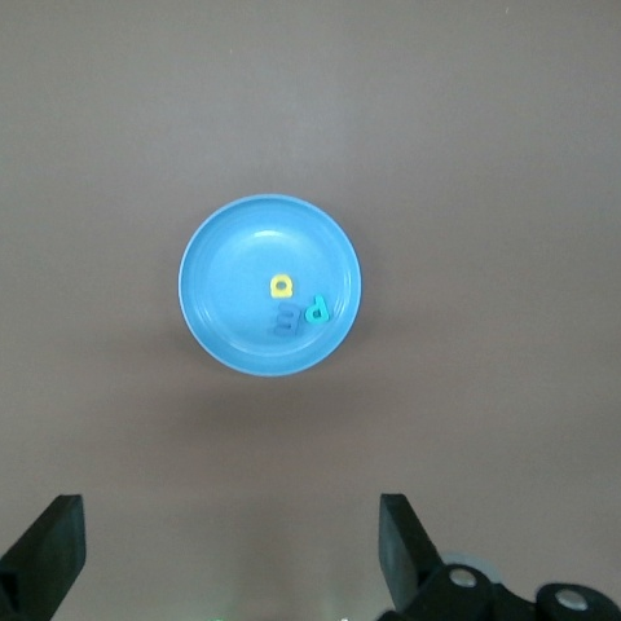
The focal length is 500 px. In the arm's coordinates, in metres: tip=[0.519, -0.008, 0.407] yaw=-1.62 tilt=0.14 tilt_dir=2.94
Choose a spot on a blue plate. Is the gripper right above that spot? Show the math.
Blue plate: at (268, 278)
Where the gripper would land: (263, 288)
Offset right in the picture ≈ 0.005 m
Offset up in the picture ≈ 0.011 m
Picture right, in the arm's axes = (cos(yaw), sin(yaw)) = (cos(-1.62), sin(-1.62)) = (-0.049, -0.999)
Picture up, in the arm's axes = (-sin(yaw), cos(yaw)) = (0.999, -0.049)
Move = offset right * picture right + offset up * picture up = 0.005 * (-0.049, -0.999) + 0.011 * (0.999, -0.049) = (0.011, -0.006) m
New position = tip + move = (0.519, -0.008) + (0.011, -0.006) = (0.530, -0.014) m
Length of the move = sqrt(0.011^2 + (-0.006)^2) = 0.013 m
Lined up (within 0.02 m)? 0.013 < 0.02, so yes
